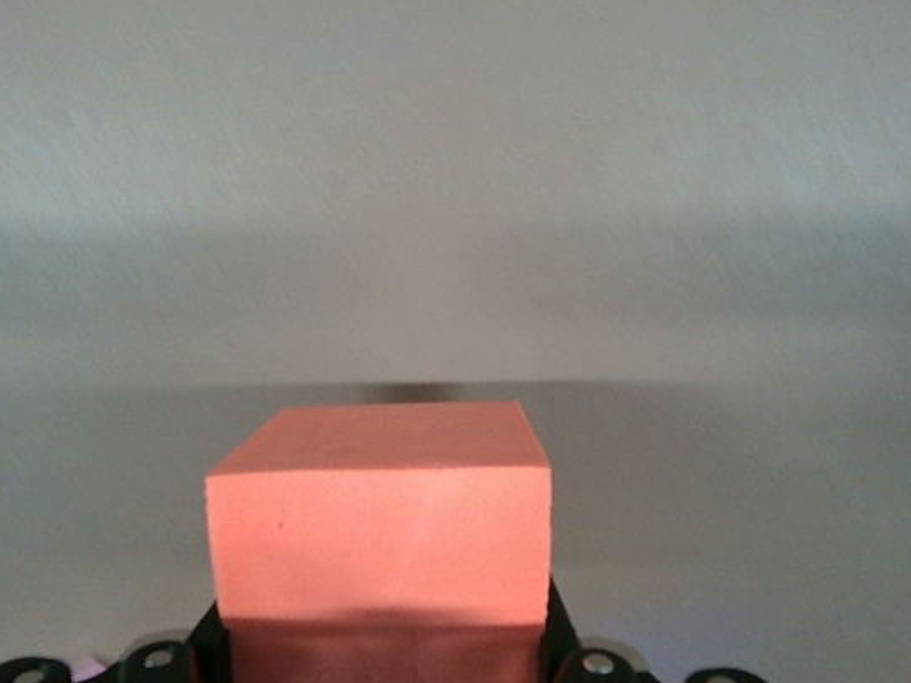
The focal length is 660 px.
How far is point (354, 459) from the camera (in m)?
0.122
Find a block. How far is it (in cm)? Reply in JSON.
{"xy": [381, 539], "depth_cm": 11.7}
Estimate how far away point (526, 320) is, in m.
0.207
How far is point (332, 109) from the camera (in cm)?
19.6
